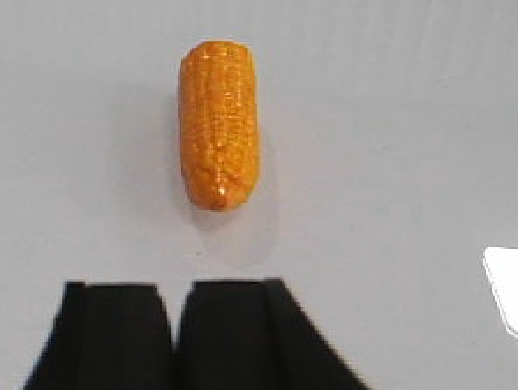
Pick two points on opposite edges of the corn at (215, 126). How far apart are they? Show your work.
True size ≈ 4.1 cm
Edges: (178, 126), (259, 126)
Size in the image = 259 - 178 = 81 px
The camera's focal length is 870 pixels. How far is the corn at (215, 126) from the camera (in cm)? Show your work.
Distance from the camera = focal length × true size / size in the image = 870 × 4.1 / 81 = 44.0 cm
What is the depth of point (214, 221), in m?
0.417
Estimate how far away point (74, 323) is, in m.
0.103
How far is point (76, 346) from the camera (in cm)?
9.8
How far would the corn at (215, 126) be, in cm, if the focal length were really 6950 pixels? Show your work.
Distance from the camera = focal length × true size / size in the image = 6950 × 4.1 / 81 = 351.8 cm
